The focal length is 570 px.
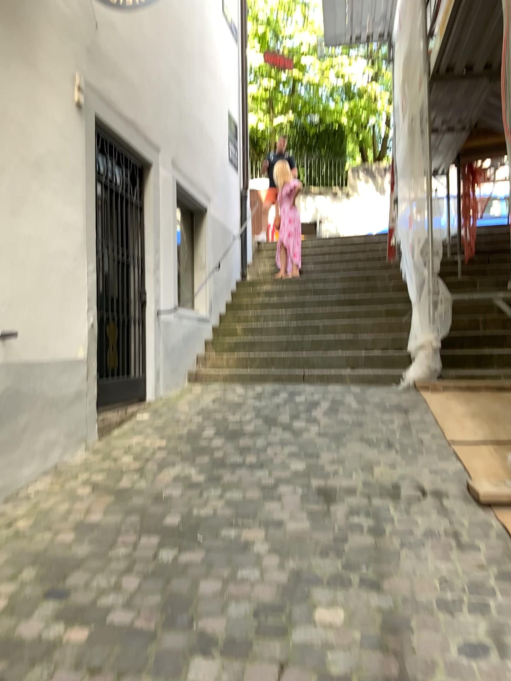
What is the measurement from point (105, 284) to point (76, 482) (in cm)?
167

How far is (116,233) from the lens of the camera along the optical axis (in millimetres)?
4429

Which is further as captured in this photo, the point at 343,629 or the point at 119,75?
the point at 119,75

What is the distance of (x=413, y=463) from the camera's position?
320 cm

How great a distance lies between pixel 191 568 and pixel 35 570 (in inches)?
24.3

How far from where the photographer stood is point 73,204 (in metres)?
3.70

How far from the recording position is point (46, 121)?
11.1 ft

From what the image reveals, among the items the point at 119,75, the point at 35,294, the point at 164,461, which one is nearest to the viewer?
the point at 35,294

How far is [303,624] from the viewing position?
182 centimetres

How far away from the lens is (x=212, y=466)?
10.9 ft

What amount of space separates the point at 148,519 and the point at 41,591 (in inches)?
24.5

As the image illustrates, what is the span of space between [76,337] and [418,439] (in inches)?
90.5

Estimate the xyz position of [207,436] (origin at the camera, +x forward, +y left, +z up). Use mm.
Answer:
(3948, 334, -666)

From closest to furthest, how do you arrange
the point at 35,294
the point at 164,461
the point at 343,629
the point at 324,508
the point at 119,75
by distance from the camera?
the point at 343,629 → the point at 324,508 → the point at 35,294 → the point at 164,461 → the point at 119,75

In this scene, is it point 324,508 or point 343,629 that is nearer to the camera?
point 343,629

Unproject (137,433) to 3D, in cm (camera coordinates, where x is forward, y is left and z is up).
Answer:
(411, 85, -67)

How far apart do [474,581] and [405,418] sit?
2.18 m

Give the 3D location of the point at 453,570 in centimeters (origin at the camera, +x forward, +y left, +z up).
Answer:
(208, -72, -84)

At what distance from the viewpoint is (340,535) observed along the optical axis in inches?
94.0

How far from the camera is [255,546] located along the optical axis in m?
2.33

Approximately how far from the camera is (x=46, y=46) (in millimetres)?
3416

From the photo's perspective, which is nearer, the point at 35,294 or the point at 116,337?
the point at 35,294

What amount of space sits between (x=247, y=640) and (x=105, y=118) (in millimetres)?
3685
